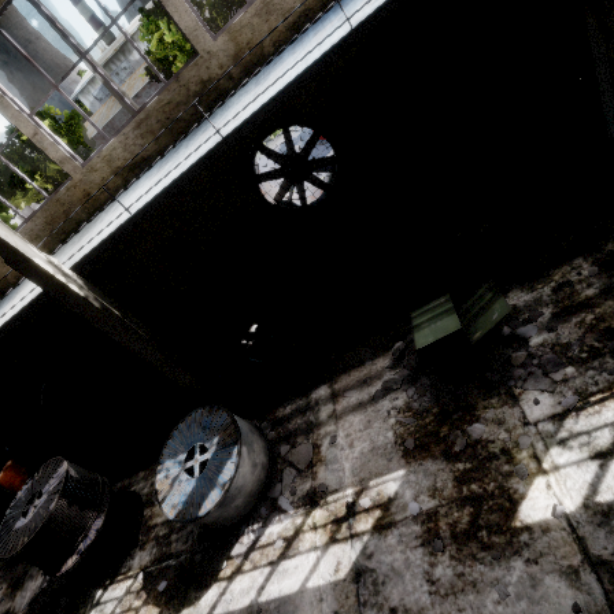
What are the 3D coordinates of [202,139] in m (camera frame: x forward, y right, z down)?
(8.89, -2.03, -3.17)

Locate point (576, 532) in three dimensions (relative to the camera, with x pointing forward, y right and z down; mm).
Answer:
(4511, 2919, 2459)

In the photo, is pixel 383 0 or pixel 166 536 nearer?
pixel 383 0

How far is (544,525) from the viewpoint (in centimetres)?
472

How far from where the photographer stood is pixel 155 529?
857 centimetres

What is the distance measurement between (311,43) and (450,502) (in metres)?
7.72

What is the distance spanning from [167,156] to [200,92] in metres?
1.49

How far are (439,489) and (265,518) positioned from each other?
3.08m

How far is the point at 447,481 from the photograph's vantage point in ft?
18.7

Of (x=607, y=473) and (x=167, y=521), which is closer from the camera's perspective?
(x=607, y=473)

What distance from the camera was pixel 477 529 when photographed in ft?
16.7

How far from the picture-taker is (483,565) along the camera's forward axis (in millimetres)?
4796

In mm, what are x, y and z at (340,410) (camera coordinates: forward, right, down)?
(7714, 602, 1898)

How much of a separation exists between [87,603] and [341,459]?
20.9ft

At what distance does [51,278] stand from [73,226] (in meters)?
3.21

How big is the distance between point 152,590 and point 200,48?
408 inches

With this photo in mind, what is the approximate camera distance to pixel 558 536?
180 inches

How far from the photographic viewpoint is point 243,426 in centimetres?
762

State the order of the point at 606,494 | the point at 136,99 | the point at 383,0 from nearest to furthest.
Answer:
the point at 606,494, the point at 383,0, the point at 136,99

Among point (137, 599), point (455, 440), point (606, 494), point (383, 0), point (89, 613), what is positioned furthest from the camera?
point (89, 613)

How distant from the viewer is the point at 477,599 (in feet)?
15.1

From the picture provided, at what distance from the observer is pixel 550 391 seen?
5.73m

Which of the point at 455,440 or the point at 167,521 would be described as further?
the point at 167,521
